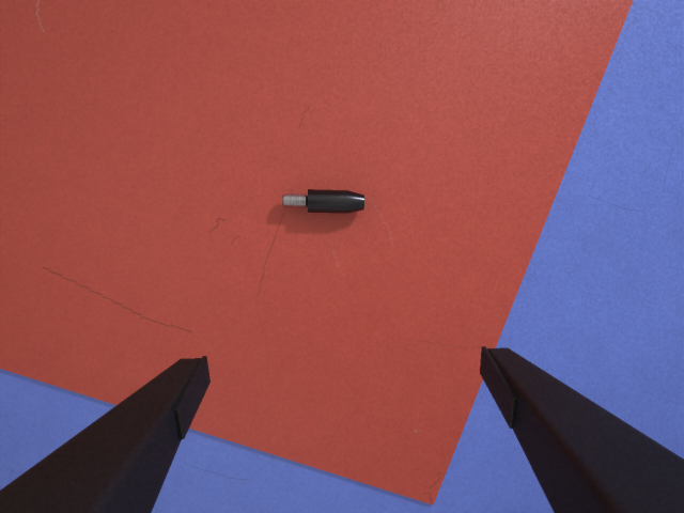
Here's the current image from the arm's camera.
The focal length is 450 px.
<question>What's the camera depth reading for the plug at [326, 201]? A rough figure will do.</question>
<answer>about 0.19 metres</answer>
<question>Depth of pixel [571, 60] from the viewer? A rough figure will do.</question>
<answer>about 0.20 metres</answer>
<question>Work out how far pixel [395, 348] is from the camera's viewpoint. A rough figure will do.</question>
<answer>about 0.21 metres</answer>
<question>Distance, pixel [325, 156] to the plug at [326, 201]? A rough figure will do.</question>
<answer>about 0.02 metres</answer>
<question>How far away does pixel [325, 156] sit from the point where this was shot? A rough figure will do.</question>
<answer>about 0.20 metres</answer>
